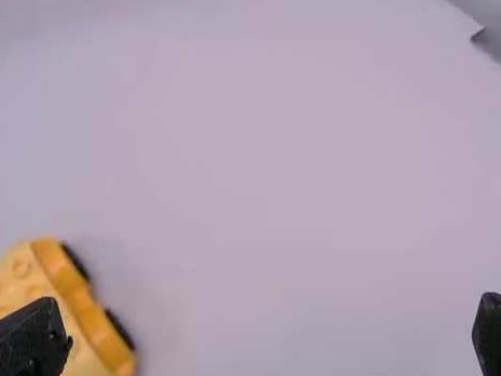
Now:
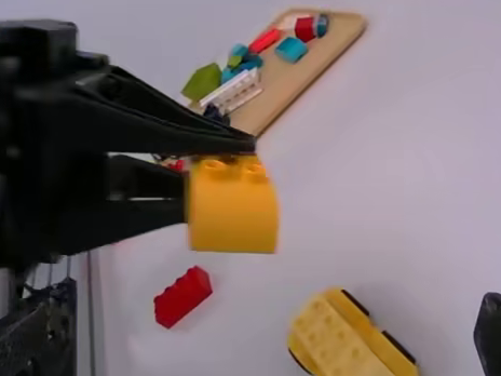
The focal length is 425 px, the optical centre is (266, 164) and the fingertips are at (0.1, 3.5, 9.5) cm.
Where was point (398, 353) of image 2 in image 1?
[117, 337]
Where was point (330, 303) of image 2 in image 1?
[40, 260]
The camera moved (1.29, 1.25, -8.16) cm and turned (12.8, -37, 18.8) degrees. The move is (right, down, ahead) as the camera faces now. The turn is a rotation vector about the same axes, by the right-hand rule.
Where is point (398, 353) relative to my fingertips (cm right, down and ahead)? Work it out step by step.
In image 1: (117, 337)
Lens distortion: small
Corrected for the turn = (117, 337) rotated by (-12.8, 37, -18.8) degrees = (492, 468)
Parallax in y = 468 − 353 = 115 px
Pixels from centre = 468 − 164 = 304 px
Depth = (focal length × move down − pixels from centre × move ahead) / parallax = (425 × 1.25 − 304 × (-8.16)) / 115 = (531.25 − (-2480.64)) / 115 = 3011.89 / 115 = 26.2 cm
Right of the camera ≈ 8.2 cm
Down from the camera ≈ 11.8 cm
Offset = (right, down, depth) − fingertips = (8.2, 11.8, 26.2) − (0.1, 3.5, 9.5) = (8.1, 8.3, 16.7) cm
Would closing now pinch that exact spot? no
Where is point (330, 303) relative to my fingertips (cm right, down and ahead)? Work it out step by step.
In image 1: (40, 260)
Lens distortion: small
Corrected for the turn = (40, 260) rotated by (-12.8, 37, -18.8) degrees = (382, 378)
Parallax in y = 378 − 303 = 75 px
Pixels from centre = 378 − 164 = 214 px
Depth = (focal length × move down − pixels from centre × move ahead) / parallax = (425 × 1.25 − 214 × (-8.16)) / 75 = (531.25 − (-1746.24)) / 75 = 2277.49 / 75 = 30.4 cm
Right of the camera = (x − centre x) × depth / focal length = (330 − 266) × 30.4 / 425 = 4.6 cm
Down from the camera = (y − centre y) × depth / focal length = (303 − 164) × 30.4 / 425 = 9.9 cm
Offset = (right, down, depth) − fingertips = (4.6, 9.9, 30.4) − (0.1, 3.5, 9.5) = (4.5, 6.4, 20.9) cm
Would closing now pinch that exact spot? no
